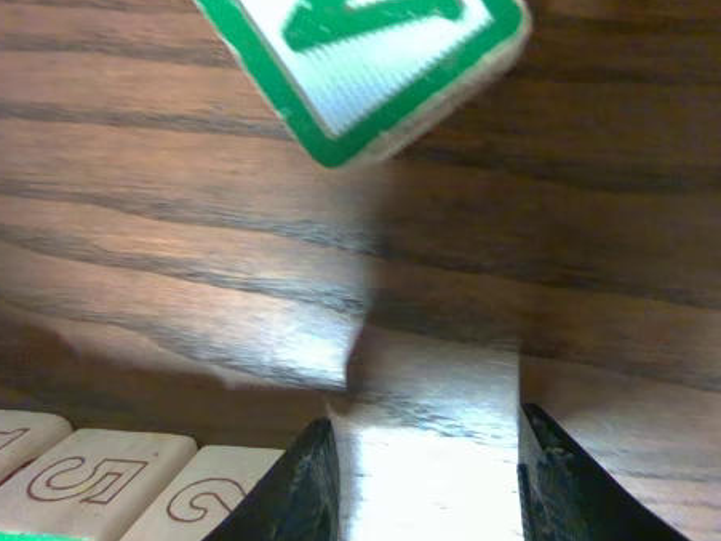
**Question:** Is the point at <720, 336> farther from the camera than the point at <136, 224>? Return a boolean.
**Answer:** False

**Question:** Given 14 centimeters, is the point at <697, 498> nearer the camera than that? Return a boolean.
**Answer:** True

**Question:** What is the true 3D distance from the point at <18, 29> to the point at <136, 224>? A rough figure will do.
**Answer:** 4 centimeters or so.

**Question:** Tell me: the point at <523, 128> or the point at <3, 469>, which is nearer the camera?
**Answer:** The point at <523, 128> is closest.

